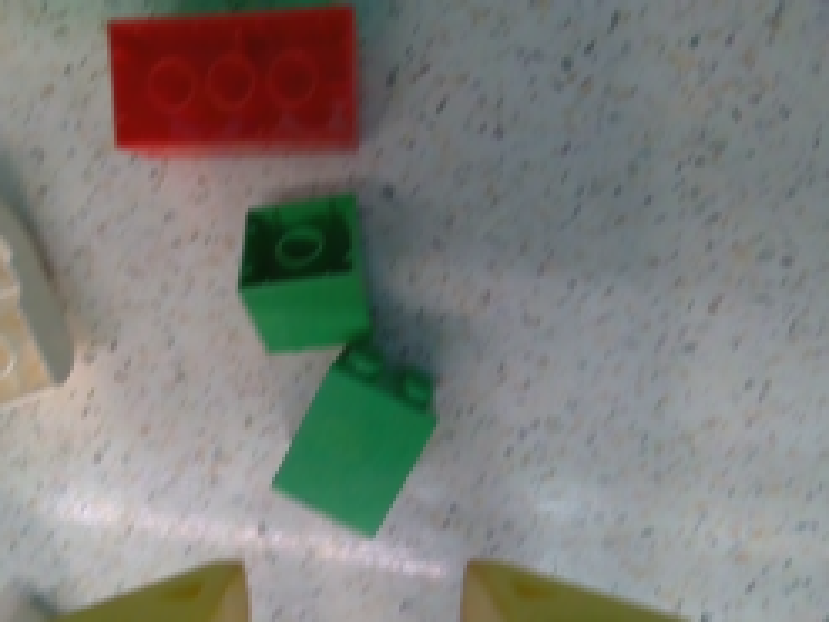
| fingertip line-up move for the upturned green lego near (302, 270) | left: 13 mm, up: 26 mm |
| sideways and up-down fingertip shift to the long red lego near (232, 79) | left: 31 mm, up: 72 mm |
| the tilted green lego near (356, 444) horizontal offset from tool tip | right: 1 mm |
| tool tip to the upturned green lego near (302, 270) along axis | 86 mm |
